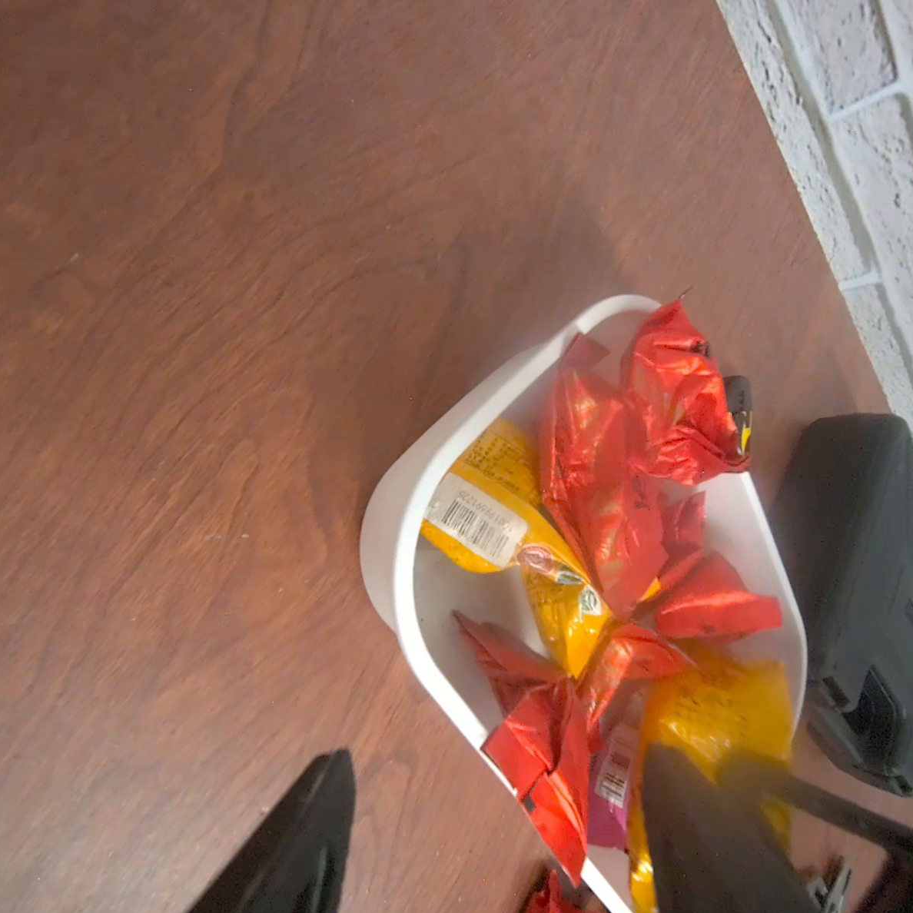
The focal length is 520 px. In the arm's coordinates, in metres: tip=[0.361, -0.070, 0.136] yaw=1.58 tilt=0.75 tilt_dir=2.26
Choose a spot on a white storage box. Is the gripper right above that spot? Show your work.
White storage box: at (398, 559)
Going straight down, the gripper lands at: (310, 607)
Offset right in the image ~ 0.006 m
Offset up in the image ~ 0.026 m
Image right, in the arm's axes = (cos(yaw), sin(yaw)) = (cos(1.58), sin(1.58)) = (-0.009, 1.000)
Image up, in the arm's axes = (-sin(yaw), cos(yaw)) = (-1.000, -0.009)
Move = offset right * image right + offset up * image up = 0.006 * (-0.009, 1.000) + 0.026 * (-1.000, -0.009) = (-0.026, 0.006) m
New position = tip + move = (0.361, -0.070) + (-0.026, 0.006) = (0.335, -0.064) m
Length of the move = sqrt((-0.026)**2 + 0.006**2) = 0.027 m
Lined up (within 0.02 m)? 0.027 >= 0.02, so no
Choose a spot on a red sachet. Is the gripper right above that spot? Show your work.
Red sachet: at (669, 373)
Going straight down, the gripper lands at: (310, 607)
Offset right in the image ~ 0.104 m
Offset up in the image ~ 0.080 m
Image right, in the arm's axes = (cos(yaw), sin(yaw)) = (cos(1.58), sin(1.58)) = (-0.009, 1.000)
Image up, in the arm's axes = (-sin(yaw), cos(yaw)) = (-1.000, -0.009)
Move = offset right * image right + offset up * image up = 0.104 * (-0.009, 1.000) + 0.080 * (-1.000, -0.009) = (-0.081, 0.103) m
New position = tip + move = (0.361, -0.070) + (-0.081, 0.103) = (0.280, 0.033) m
Length of the move = sqrt((-0.081)**2 + 0.103**2) = 0.131 m
Lined up (within 0.02 m)? 0.131 >= 0.02, so no
